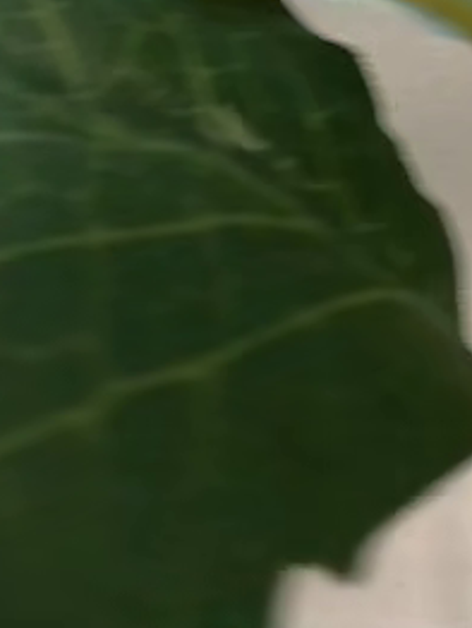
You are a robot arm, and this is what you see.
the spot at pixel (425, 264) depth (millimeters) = 63
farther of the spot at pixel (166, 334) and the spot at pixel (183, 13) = spot at pixel (183, 13)
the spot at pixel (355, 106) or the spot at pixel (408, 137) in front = spot at pixel (355, 106)
